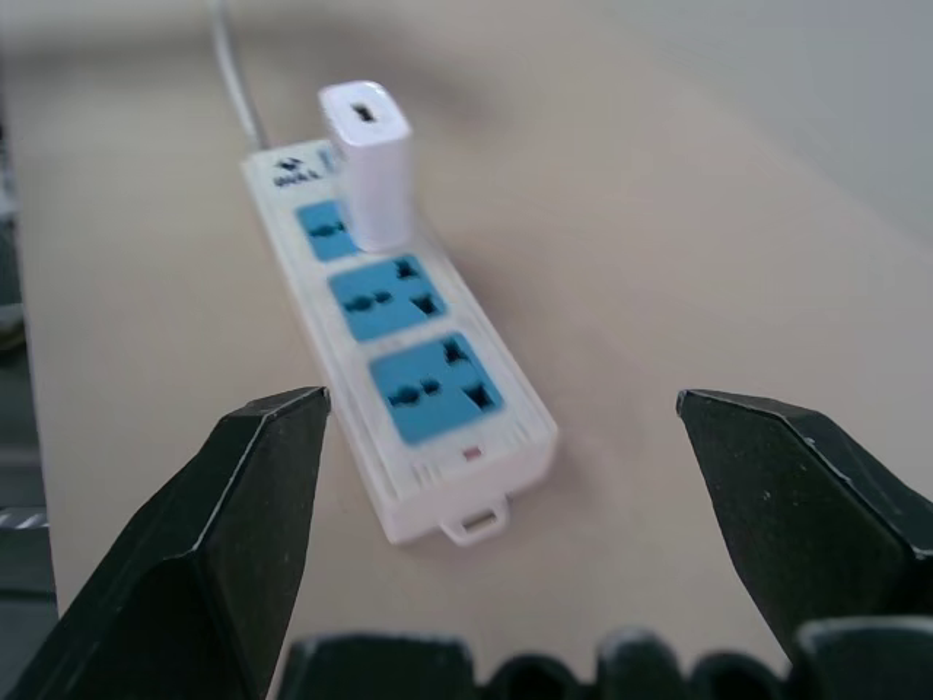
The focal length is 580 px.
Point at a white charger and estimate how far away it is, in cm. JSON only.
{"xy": [371, 131], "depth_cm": 18.7}
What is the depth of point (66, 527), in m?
0.187
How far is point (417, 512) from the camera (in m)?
0.171
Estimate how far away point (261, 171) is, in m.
0.245
